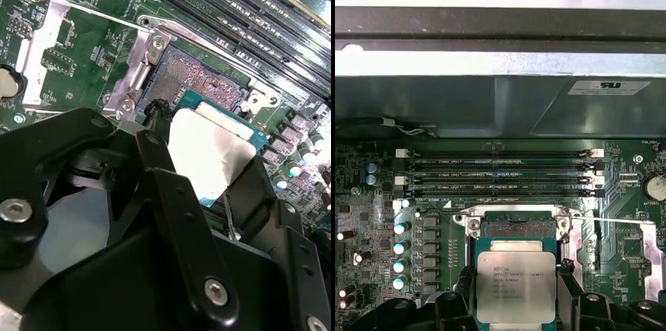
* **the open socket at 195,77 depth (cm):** 19.1
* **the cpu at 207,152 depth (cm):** 14.3
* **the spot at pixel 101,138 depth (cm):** 10.1
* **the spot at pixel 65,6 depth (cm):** 13.7
